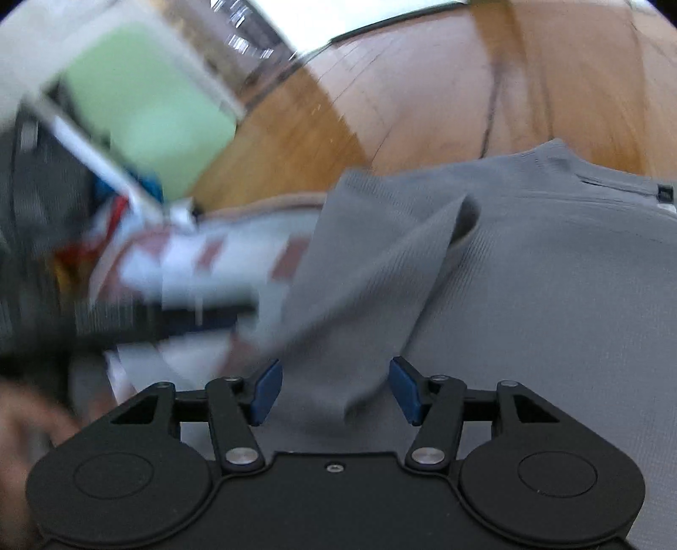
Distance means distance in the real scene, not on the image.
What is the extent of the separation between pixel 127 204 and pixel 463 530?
728mm

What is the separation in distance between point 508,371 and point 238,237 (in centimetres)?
35.7

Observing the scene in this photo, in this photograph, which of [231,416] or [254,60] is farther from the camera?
[254,60]

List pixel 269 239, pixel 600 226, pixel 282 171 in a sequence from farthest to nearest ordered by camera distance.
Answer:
pixel 282 171 → pixel 269 239 → pixel 600 226

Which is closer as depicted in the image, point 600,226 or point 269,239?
point 600,226

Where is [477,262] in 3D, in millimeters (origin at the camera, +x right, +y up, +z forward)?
(94, 20, 190)

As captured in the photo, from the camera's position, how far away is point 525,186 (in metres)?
0.20

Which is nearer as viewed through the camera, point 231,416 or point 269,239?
point 231,416

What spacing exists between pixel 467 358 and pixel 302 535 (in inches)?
5.74

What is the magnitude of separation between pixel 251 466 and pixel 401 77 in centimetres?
62.1

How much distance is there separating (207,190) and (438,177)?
598 mm

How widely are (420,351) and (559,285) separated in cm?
9.3

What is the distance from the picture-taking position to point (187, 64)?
711mm

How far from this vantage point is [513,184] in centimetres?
20.4

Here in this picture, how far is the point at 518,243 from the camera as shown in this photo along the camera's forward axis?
0.18m

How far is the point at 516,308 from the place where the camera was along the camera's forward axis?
0.16 metres

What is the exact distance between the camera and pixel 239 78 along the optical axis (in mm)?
1816

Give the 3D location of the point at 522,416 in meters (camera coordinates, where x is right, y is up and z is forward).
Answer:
(0.054, -0.035, 0.073)

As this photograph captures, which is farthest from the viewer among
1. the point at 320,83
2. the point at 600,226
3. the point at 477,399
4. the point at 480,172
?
the point at 320,83

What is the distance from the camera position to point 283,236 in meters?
0.34

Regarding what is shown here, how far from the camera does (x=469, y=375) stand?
0.16 metres

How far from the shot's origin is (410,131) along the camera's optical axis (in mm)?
349

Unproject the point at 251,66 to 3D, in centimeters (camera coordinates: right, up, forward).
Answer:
(-59.3, 165.5, 181.7)
